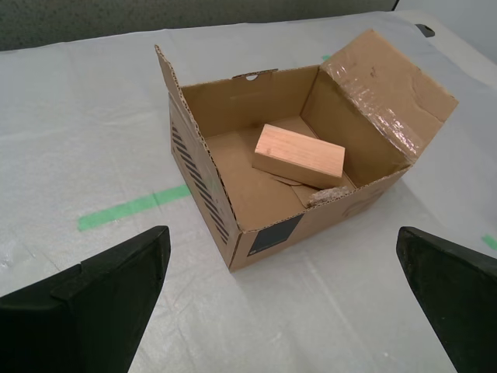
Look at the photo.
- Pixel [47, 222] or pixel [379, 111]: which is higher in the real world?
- Pixel [379, 111].
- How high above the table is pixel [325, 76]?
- Roughly 10.1 cm.
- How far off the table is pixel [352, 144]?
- Roughly 5.3 cm.
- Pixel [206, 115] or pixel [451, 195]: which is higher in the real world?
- Pixel [206, 115].
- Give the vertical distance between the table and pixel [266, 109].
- Roughly 3.8 cm.
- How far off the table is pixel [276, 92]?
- Roughly 7.1 cm.
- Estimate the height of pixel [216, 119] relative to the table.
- Roughly 4.1 cm.
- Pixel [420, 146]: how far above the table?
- Roughly 12.4 cm.
